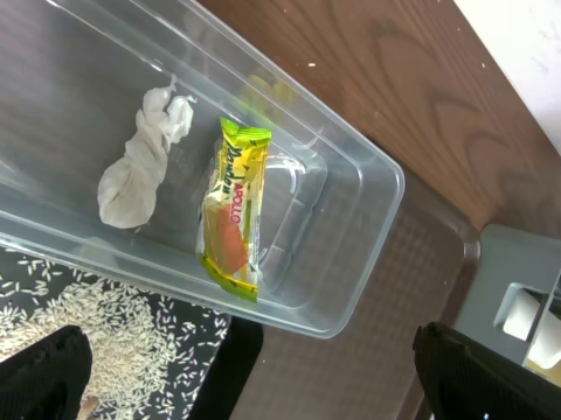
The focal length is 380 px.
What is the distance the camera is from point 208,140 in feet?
0.967

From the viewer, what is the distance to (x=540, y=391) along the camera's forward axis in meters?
0.066

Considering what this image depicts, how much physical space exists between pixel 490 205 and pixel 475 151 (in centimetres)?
9.2

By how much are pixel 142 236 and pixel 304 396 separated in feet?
0.831

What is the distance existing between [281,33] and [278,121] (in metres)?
0.076

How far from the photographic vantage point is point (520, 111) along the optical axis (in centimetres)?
55.3

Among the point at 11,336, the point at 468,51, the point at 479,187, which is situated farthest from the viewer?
the point at 479,187

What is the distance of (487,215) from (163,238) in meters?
0.460

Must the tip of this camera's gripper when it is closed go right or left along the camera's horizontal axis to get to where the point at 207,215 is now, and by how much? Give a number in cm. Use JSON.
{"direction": "left", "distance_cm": 3.9}

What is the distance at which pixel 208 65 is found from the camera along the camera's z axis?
27.1 centimetres

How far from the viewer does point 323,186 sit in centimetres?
35.7

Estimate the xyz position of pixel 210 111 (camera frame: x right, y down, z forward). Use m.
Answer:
(-0.055, -0.077, 0.291)

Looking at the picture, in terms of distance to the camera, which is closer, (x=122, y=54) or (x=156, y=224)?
(x=122, y=54)

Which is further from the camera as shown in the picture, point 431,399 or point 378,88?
point 378,88

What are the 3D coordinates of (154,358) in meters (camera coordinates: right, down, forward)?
(-0.102, 0.120, 0.298)

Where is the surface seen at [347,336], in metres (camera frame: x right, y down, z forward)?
(0.073, 0.140, 0.426)

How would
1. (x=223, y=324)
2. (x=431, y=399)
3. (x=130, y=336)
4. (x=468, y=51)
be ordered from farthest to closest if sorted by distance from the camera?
(x=468, y=51), (x=223, y=324), (x=130, y=336), (x=431, y=399)

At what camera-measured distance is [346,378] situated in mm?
437

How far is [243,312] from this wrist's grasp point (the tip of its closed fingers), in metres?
0.129

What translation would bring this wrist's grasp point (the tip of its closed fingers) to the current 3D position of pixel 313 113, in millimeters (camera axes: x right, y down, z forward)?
(29, -95, 148)

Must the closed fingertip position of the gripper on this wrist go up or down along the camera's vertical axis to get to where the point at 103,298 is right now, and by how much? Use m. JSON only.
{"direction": "down", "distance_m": 0.031}

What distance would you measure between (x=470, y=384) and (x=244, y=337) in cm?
29.0

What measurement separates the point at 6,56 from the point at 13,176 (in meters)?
0.072

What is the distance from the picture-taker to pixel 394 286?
45.9 cm

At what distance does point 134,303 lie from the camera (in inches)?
11.08

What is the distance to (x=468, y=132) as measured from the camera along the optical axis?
1.612 feet

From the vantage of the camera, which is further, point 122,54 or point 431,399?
point 122,54
